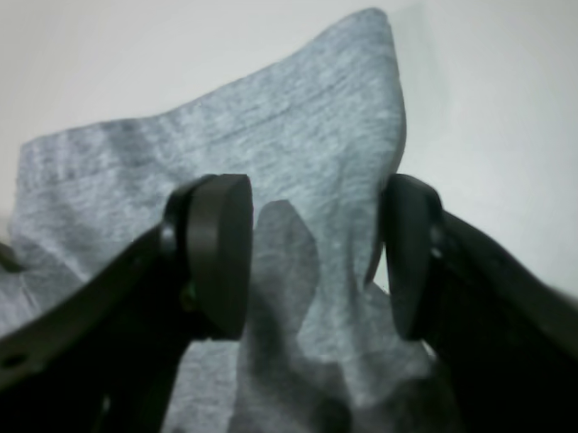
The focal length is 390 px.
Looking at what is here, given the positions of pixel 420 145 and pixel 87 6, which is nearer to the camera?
pixel 420 145

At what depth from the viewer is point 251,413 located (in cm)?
11.6

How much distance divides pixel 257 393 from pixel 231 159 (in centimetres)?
8.0

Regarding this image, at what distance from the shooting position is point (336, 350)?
0.109 m

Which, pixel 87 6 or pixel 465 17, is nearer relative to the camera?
pixel 465 17

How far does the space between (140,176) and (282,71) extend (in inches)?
2.59

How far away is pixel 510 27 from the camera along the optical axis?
4.41 inches

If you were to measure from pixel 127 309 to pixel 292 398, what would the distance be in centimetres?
6.1

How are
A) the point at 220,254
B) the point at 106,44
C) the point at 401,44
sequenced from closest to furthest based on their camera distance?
the point at 220,254, the point at 401,44, the point at 106,44

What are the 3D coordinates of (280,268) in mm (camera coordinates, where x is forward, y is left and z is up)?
(120, 2, -16)

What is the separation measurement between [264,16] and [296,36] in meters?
0.017

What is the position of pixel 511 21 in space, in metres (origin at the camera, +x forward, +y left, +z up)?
(0.112, -0.068, 0.060)

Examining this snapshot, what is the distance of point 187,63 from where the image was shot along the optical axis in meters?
0.163

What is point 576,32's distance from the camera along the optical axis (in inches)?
4.10

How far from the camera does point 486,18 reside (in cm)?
11.5

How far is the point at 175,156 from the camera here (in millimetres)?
157

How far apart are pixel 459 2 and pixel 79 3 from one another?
16.8 centimetres

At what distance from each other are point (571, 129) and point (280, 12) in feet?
0.353

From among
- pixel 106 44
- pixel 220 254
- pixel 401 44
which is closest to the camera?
pixel 220 254

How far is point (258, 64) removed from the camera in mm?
149

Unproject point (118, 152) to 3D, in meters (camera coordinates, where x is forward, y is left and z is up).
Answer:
(0.157, 0.063, 0.024)

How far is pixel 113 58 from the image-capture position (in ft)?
0.590
